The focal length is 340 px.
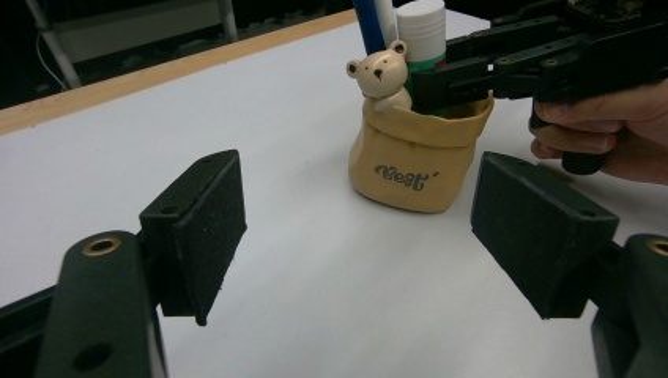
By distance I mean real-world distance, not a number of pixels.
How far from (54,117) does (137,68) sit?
1.697 m

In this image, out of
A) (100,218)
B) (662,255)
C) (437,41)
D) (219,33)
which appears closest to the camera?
(662,255)

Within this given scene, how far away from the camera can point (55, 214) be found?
0.234m

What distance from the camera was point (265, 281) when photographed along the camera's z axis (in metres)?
0.200

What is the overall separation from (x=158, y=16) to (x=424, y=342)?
5.832ft

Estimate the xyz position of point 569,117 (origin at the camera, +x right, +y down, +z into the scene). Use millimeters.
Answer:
(133, -41, 191)

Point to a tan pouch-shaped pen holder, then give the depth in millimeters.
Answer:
[418, 166], 208 millimeters

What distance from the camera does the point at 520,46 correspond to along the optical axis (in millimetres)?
211

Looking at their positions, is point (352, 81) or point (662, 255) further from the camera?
point (352, 81)

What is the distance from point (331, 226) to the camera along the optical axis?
23.1 centimetres

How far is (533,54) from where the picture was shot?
0.176 metres

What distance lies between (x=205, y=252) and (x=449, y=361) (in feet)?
0.465

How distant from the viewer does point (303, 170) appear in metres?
0.272

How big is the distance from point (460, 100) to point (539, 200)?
125 millimetres

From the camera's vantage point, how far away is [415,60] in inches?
7.65

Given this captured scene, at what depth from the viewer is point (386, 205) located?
245 millimetres

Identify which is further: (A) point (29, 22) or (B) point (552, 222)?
(A) point (29, 22)

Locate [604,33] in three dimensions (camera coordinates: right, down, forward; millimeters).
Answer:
(133, -76, 167)
